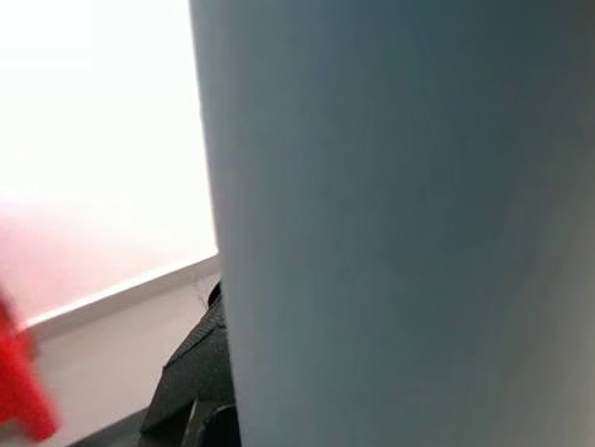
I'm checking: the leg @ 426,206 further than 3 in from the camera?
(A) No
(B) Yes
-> (A)
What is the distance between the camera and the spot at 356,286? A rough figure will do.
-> 2 in
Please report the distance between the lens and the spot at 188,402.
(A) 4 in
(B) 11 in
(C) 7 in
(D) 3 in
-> (D)
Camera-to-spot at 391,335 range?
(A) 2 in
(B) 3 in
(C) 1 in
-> (A)
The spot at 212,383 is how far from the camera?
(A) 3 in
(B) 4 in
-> (A)
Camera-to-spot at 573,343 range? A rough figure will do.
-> 2 in
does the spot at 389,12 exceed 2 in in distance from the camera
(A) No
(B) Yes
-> (A)
